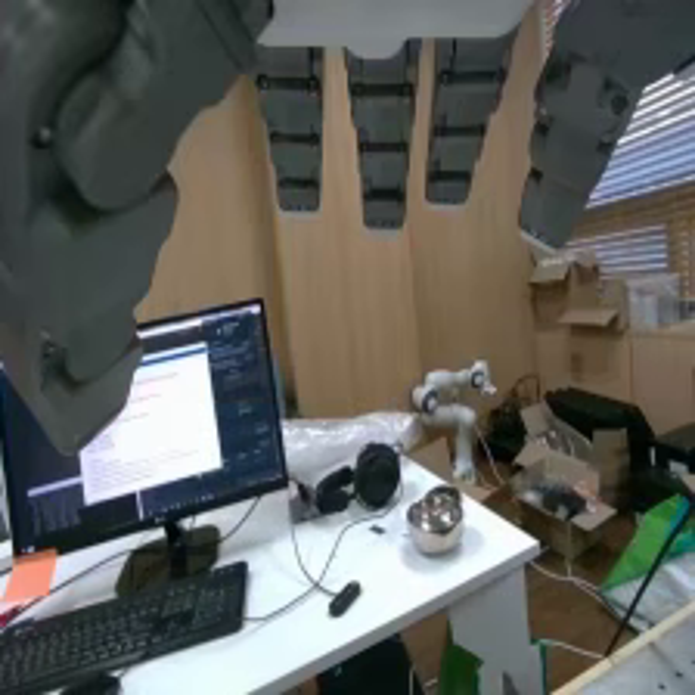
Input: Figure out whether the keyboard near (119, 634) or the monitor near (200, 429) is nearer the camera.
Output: the keyboard
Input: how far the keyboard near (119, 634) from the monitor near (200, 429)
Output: 31.5 centimeters
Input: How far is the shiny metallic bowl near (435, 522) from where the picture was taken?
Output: 80.1 centimeters
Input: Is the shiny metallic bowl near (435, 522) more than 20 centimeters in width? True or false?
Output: false
